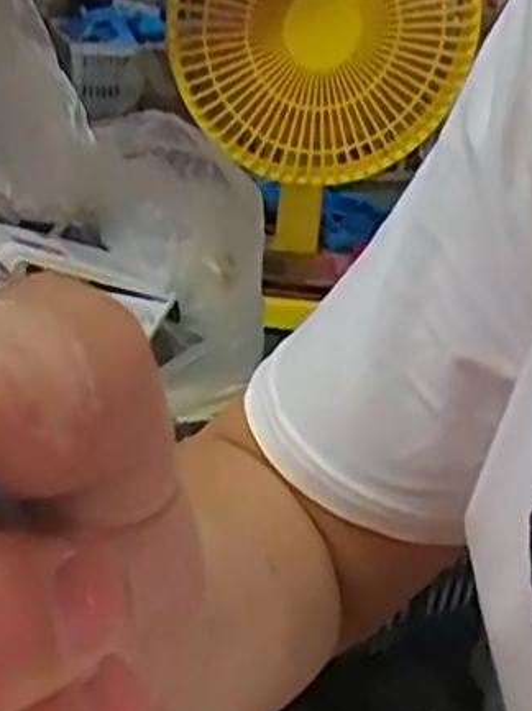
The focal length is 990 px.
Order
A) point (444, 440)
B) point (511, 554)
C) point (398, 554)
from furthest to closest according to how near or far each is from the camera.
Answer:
point (398, 554)
point (444, 440)
point (511, 554)

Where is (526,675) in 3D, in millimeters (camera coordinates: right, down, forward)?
(69, 85, 263)

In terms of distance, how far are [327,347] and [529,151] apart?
0.092 m

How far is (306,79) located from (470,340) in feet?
1.630

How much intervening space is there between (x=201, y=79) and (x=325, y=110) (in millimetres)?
96

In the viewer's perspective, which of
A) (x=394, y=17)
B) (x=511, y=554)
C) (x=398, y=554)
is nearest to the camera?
(x=511, y=554)

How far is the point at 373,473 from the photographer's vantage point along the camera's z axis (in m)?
0.318

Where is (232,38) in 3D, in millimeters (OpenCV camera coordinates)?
(-25, -228, 738)

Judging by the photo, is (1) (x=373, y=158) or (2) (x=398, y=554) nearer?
(2) (x=398, y=554)

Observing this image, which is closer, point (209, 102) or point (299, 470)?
point (299, 470)

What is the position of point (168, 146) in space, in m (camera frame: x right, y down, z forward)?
(-0.084, -0.177, 0.860)

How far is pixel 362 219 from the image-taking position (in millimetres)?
1026

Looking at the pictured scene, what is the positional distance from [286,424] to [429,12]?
0.485 meters

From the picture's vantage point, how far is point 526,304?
0.280 meters

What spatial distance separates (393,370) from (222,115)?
0.469 meters

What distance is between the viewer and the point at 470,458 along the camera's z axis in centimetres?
31.2

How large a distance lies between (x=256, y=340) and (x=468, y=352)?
371 millimetres

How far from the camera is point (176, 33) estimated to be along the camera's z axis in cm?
72.9

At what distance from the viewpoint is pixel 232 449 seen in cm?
34.9

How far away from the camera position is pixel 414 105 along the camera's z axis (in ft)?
2.467

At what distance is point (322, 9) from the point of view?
28.91 inches

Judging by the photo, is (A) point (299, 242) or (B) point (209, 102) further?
(A) point (299, 242)

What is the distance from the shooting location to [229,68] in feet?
2.405
